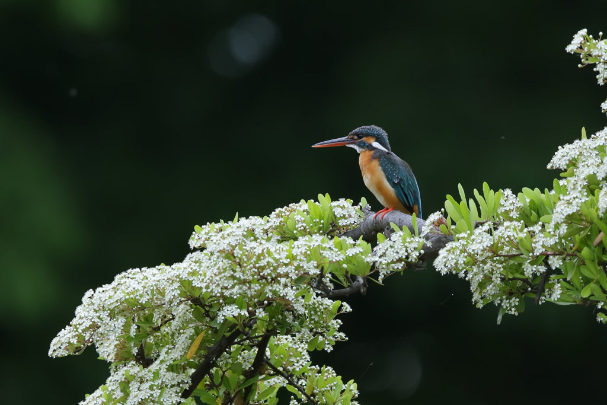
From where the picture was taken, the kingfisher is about 63 centimetres away.
